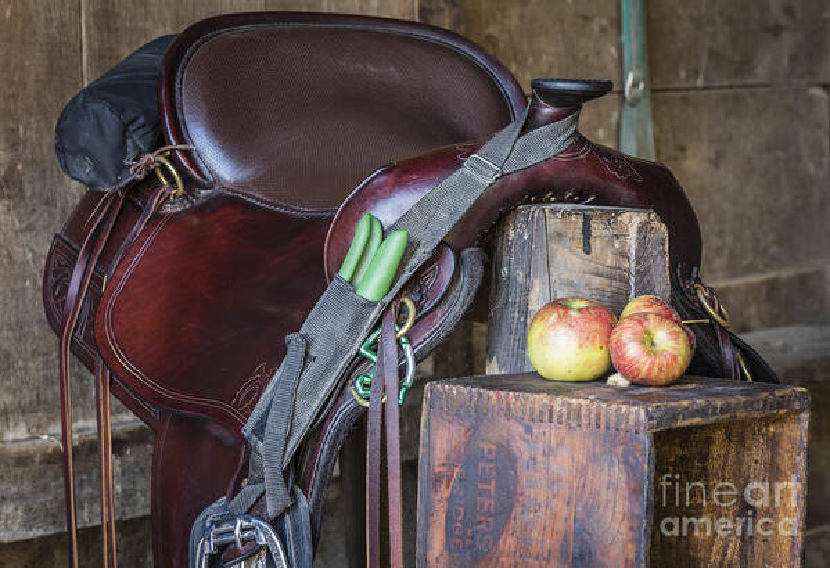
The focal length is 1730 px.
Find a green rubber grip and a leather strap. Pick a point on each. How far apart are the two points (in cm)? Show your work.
Green rubber grip: pixel (369, 250), depth ≈ 163.9 cm
Leather strap: pixel (374, 448), depth ≈ 163.7 cm
Offset in the image plane ≈ 18.7 cm
Depth offset = 163.9 − 163.7 = 0.2 cm
Distance = √(offset in the image plane² + depth offset²) = √(18.7² + 0.2²) = 18.7 cm
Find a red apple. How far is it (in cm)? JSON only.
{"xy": [571, 340], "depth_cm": 159.6}
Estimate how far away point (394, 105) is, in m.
2.052
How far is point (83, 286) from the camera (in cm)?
192.7
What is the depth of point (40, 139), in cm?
242.0
